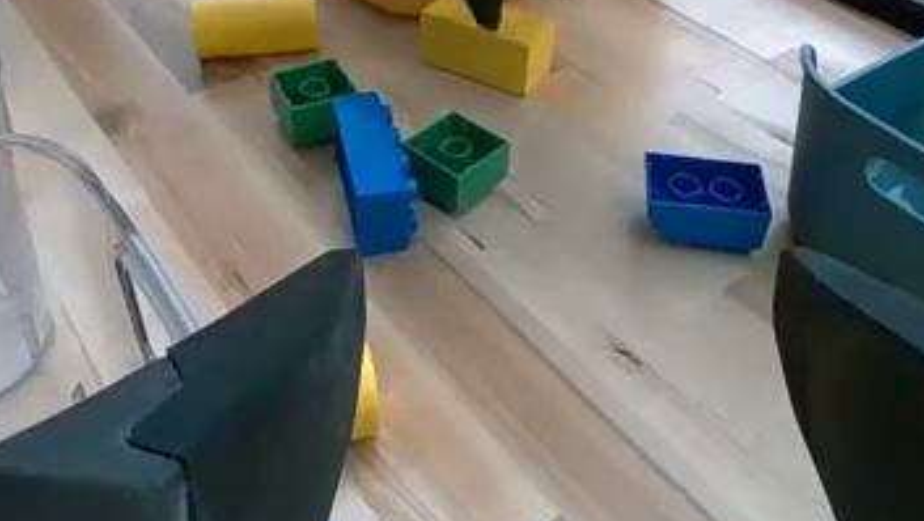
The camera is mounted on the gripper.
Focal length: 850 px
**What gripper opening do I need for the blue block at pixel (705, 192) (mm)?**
Somewhere near 47 millimetres.

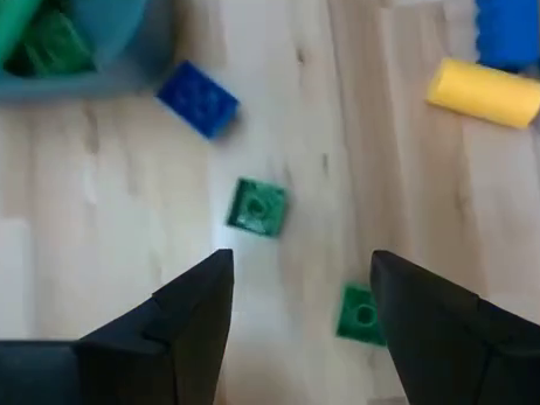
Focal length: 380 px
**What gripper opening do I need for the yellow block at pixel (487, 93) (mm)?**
Somewhere near 29 millimetres.

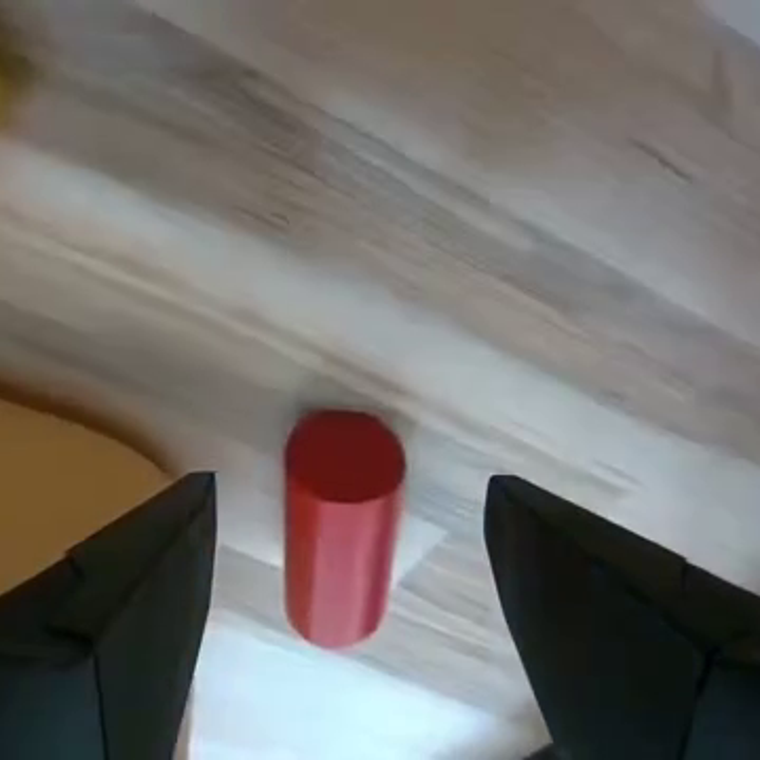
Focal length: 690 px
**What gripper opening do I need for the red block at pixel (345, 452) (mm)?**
Somewhere near 29 millimetres.

